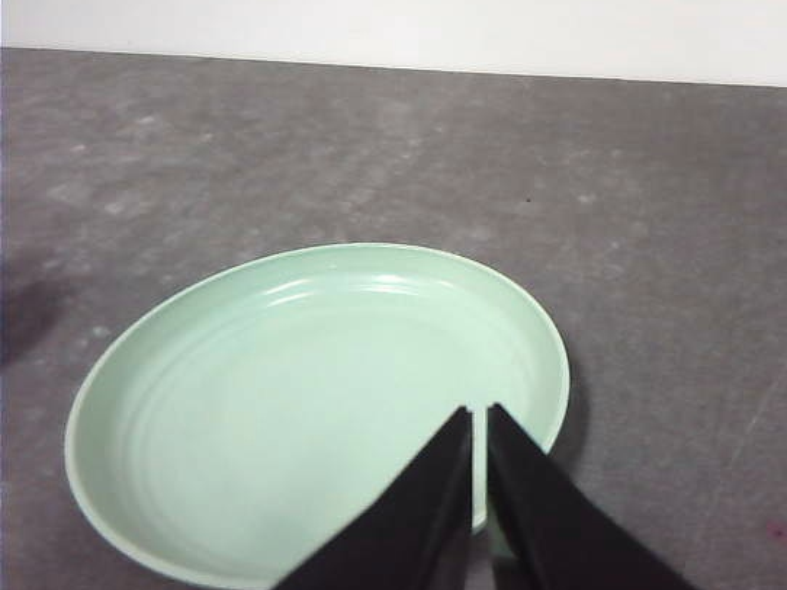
(1) how far sideways is the plate at pixel x=256, y=410 from the tool tip
Solution: 97 mm left.
(2) Depth to the plate at pixel x=256, y=410, please.
Solution: Maybe 288 mm.
